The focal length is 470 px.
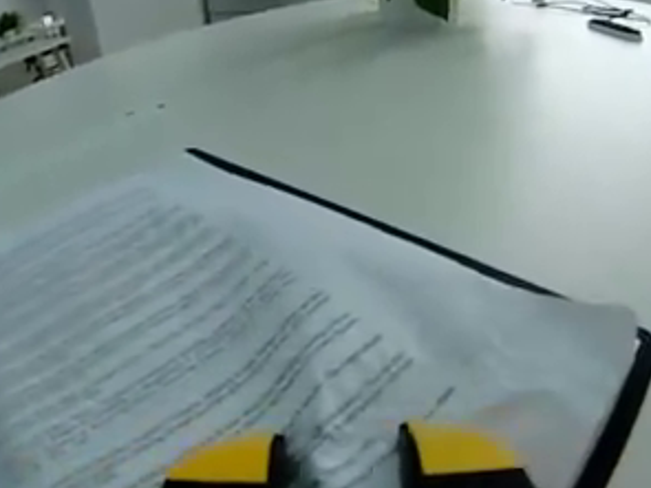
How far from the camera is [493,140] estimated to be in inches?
11.65

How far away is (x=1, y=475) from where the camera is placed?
0.363ft

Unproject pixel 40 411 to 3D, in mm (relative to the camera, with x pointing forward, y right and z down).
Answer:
(133, -100, 60)

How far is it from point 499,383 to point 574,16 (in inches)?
38.15

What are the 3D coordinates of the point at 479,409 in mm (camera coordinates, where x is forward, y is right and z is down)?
(120, 43, 47)

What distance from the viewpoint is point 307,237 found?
0.20 meters

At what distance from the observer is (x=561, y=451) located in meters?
0.10

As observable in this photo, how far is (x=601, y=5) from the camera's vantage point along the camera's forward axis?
3.202 feet

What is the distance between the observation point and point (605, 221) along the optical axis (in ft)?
0.67

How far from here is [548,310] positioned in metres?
0.15

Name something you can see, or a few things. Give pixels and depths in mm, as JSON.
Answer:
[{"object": "page", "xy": [186, 323], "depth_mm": 164}]

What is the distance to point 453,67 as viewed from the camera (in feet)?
1.50

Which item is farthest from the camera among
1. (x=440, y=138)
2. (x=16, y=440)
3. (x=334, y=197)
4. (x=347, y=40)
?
(x=347, y=40)

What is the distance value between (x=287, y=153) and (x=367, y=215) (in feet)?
0.32

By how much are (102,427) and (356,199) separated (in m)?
0.17

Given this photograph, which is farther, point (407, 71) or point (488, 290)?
point (407, 71)

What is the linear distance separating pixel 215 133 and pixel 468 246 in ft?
0.77

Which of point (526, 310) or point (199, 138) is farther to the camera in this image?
point (199, 138)
